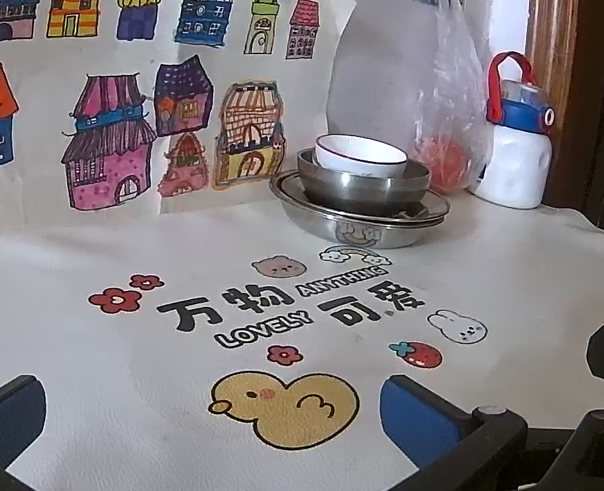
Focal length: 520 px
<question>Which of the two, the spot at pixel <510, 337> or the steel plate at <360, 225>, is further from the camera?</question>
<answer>steel plate at <360, 225></answer>
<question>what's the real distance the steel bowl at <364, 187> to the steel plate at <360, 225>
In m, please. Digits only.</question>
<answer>0.038</answer>
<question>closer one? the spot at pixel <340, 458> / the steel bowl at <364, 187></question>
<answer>spot at pixel <340, 458></answer>
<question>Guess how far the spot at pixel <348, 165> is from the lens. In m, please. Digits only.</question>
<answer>0.447</answer>
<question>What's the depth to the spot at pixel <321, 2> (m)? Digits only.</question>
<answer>0.488</answer>
